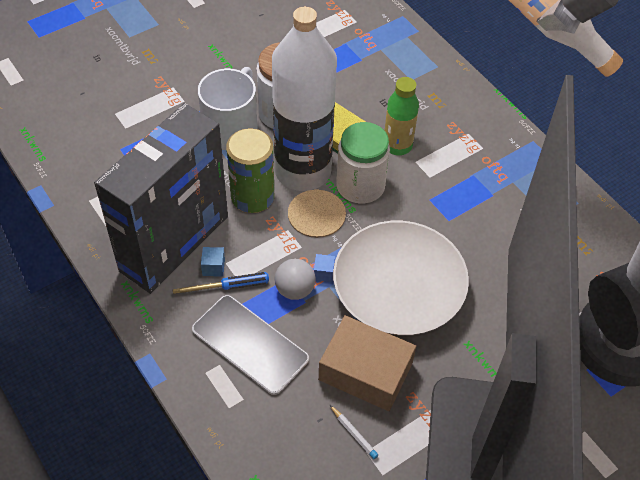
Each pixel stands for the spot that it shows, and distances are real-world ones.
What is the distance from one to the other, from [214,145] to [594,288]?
527mm

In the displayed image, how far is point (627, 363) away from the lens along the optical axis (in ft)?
4.116

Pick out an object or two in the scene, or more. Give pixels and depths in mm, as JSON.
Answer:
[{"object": "coaster", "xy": [316, 213], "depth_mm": 1421}, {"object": "bottle", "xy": [402, 116], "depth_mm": 1420}]

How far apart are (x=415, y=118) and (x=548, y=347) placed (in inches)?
23.22

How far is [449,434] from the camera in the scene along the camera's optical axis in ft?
3.998

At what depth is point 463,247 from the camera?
1.397m

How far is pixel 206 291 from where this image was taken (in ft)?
4.409

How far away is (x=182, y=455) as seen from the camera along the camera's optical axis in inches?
82.51

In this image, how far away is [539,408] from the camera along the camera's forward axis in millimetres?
936

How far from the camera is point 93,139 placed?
149.9 cm

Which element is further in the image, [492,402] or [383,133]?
[383,133]

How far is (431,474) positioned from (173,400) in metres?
0.346

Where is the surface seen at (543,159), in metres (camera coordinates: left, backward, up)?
(-0.256, -1.095, 0.092)

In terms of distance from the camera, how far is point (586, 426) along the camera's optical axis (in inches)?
48.82

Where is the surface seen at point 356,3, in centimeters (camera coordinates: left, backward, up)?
(-6.5, -169.2, 41.9)

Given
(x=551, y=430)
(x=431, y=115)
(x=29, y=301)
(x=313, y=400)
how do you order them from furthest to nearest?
(x=29, y=301), (x=431, y=115), (x=313, y=400), (x=551, y=430)

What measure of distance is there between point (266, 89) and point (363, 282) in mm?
335

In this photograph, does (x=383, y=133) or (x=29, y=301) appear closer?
(x=383, y=133)
